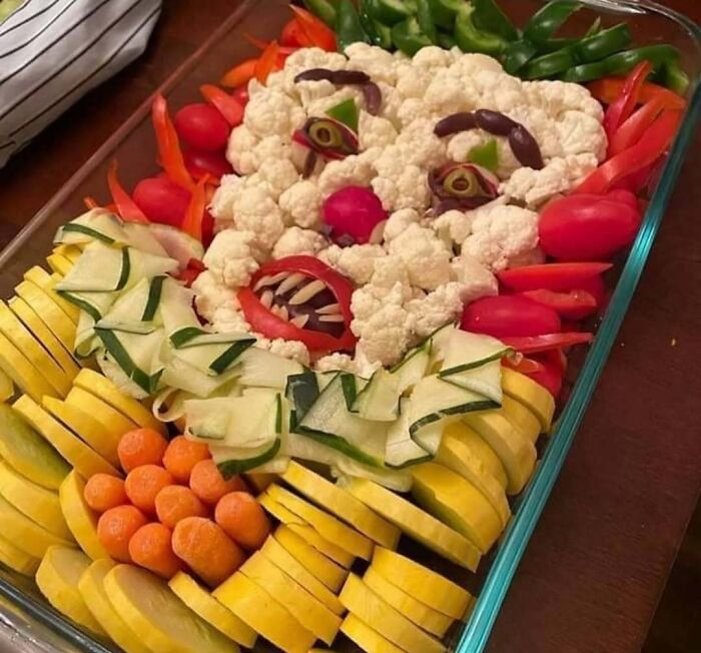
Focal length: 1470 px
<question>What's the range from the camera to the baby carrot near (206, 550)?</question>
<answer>Approx. 53.9 centimetres.</answer>
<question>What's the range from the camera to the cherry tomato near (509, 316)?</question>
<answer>Approx. 59.6 centimetres.</answer>
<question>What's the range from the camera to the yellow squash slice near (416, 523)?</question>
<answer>Approx. 53.4 centimetres.</answer>
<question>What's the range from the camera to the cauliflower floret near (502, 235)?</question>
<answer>Approx. 62.0 centimetres.</answer>
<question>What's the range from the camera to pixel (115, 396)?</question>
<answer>Approx. 58.1 centimetres.</answer>
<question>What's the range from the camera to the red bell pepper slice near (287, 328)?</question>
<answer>Approx. 60.7 centimetres.</answer>
